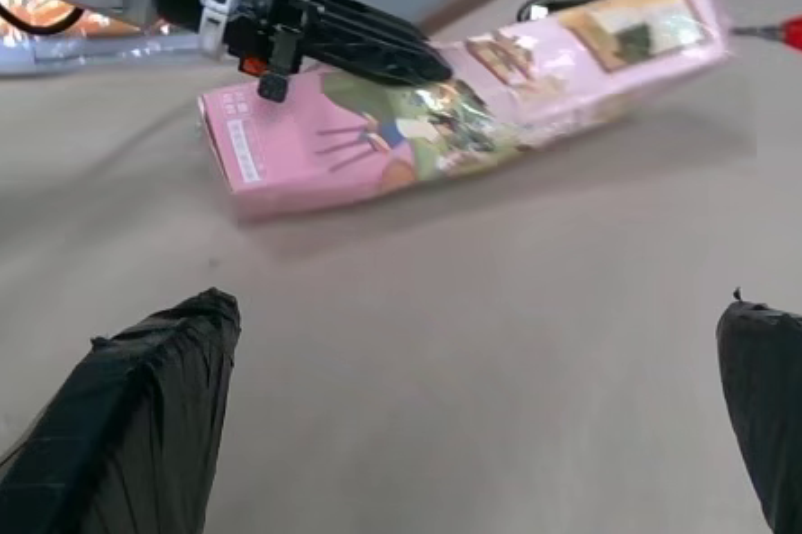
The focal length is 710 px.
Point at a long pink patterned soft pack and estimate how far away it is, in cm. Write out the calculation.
Location: (348, 139)
Endpoints: (219, 163), (724, 36)
Size in the image = √((724 − 219)² + (163 − 36)²) = 521 px
Actual size ≈ 26.3 cm
Distance from the camera = focal length × actual size ÷ size in the image = 710 × 26.3 ÷ 521 = 35.8 cm
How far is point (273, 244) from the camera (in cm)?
33.7
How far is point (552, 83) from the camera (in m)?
0.358
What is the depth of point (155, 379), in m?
0.071
